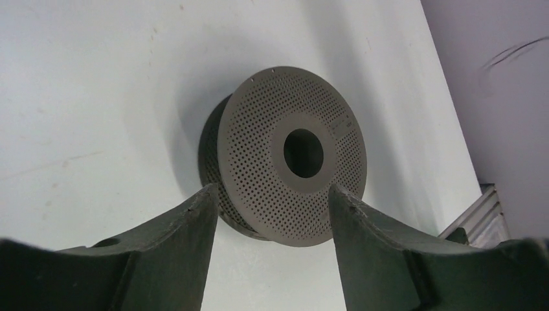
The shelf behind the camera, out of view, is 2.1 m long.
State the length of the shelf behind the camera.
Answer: The shelf behind the camera is 2.1 m long.
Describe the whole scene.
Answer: A dark grey, round spool-like object with perforated discs and a hole in its centre lies on a plain white surface. Two dark gripper fingers reach in from the bottom of the view. Past the edge of the surface at the right is a greyish-purple area, with a metallic-looking strip near the lower corner.
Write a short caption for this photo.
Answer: Dark perforated spool between gripper fingers
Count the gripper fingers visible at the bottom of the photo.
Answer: Two
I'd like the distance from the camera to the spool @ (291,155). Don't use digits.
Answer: thirty-four centimetres
